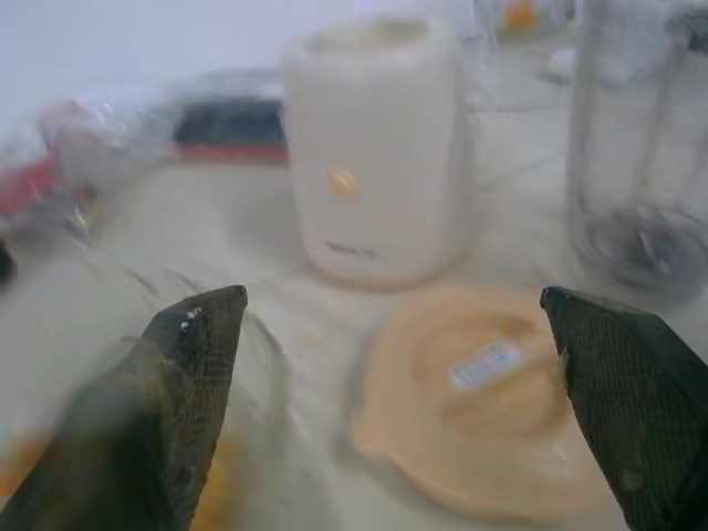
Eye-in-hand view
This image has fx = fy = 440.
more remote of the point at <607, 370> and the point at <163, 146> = point at <163, 146>
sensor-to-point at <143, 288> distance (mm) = 348
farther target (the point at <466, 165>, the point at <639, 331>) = point at <466, 165>
